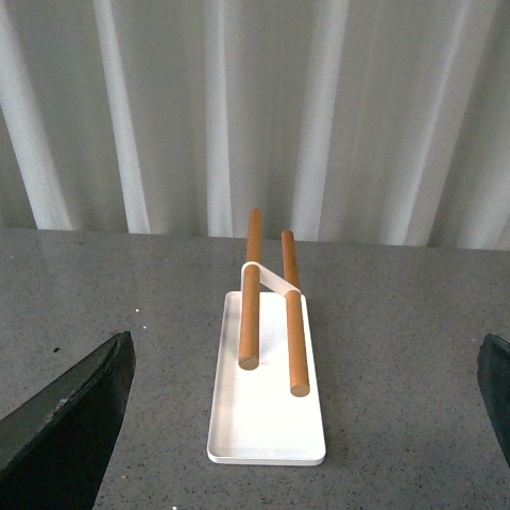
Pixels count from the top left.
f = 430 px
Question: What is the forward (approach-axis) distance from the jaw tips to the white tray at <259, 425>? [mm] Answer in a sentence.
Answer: The approach depth from the fingertips to the white tray at <259, 425> is about 193 millimeters.

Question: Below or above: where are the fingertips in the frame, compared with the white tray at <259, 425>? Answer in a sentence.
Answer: The fingertips appear above the white tray at <259, 425> in the frame.

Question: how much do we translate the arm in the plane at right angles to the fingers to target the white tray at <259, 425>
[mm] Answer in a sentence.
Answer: Along its own axes, the gripper should go toward the white tray at <259, 425> by 12 millimeters to the left and 267 millimeters down.

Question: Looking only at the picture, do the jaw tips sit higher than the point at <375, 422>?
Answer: Yes.

